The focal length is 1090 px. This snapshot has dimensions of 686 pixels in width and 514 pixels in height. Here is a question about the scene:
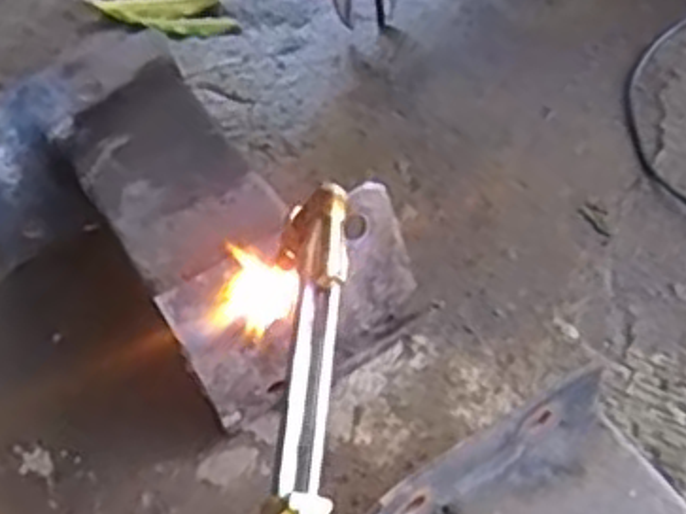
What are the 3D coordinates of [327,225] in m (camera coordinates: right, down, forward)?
(-0.007, -0.015, 0.524)

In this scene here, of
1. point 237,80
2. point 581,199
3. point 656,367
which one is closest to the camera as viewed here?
point 656,367

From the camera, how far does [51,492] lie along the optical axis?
2.238 feet

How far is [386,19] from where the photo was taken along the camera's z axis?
896 millimetres

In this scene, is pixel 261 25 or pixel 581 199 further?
pixel 261 25

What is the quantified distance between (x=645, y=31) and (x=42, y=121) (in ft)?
1.493

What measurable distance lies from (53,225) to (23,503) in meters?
0.209

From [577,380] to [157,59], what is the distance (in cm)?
39.0

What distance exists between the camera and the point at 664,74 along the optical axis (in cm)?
80.8

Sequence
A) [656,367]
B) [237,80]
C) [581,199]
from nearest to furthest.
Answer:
[656,367]
[581,199]
[237,80]

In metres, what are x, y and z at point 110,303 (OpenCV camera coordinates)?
(-0.158, 0.032, 0.757)

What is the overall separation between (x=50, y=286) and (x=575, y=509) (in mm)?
424

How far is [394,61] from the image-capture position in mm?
873

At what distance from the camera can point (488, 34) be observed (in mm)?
878

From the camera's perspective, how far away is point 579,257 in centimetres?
72.5

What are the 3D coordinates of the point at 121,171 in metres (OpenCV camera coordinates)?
(-0.141, -0.055, 0.711)

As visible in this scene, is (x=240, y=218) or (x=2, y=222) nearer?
(x=240, y=218)

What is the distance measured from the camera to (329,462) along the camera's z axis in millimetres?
667

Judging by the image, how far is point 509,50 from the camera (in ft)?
2.820

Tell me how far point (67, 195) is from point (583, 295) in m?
0.369

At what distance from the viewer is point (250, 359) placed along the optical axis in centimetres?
63.8

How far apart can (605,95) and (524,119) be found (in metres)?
0.064
